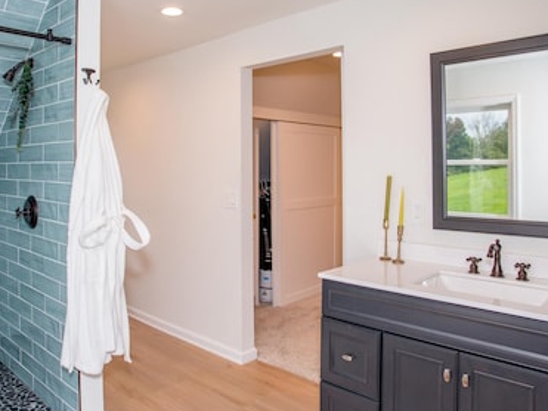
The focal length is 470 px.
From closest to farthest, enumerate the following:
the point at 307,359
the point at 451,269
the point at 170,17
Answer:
the point at 451,269 → the point at 170,17 → the point at 307,359

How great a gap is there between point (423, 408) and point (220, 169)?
2.22 metres

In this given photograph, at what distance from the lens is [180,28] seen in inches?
131

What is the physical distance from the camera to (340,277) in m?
2.29

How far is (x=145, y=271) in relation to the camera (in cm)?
449

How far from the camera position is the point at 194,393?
3.15 metres

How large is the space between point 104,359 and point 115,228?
0.67 m

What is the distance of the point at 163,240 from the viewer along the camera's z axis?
4.26m

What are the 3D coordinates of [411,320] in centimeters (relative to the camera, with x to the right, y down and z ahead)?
(57, 48, 206)

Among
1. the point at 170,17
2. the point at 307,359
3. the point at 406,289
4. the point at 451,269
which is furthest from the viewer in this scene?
the point at 307,359

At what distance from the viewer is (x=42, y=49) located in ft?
8.69

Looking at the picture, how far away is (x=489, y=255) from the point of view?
7.78 ft

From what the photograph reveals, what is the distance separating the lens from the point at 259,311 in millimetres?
4825

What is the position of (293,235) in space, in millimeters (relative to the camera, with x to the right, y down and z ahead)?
(194, 310, 5046)

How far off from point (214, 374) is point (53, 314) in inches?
50.6

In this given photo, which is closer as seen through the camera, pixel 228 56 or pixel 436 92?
pixel 436 92

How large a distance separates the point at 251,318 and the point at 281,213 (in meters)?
1.41

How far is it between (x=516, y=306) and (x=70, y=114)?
2244mm

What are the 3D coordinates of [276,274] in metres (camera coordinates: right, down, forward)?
(0.02, 0.70, 4.94)

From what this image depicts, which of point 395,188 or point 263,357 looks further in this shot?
point 263,357

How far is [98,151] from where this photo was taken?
236cm

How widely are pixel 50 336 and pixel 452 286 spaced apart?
2179 mm

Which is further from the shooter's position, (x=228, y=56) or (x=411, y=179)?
(x=228, y=56)
